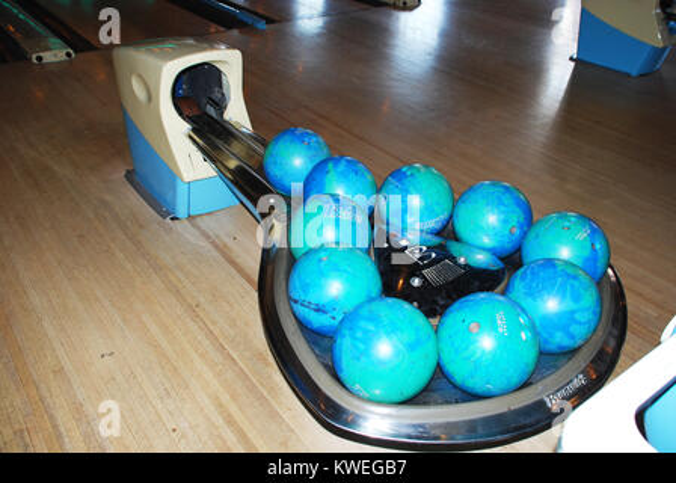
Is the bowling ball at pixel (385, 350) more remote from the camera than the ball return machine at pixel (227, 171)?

no

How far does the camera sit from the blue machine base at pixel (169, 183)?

7.6 feet

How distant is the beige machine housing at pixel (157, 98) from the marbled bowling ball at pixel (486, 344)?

4.1 feet

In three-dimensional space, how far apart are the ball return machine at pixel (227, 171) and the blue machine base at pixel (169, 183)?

0.9 feet

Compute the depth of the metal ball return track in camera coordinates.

5.4 feet

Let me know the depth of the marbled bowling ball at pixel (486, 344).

5.1 feet

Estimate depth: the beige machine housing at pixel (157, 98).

7.2 feet

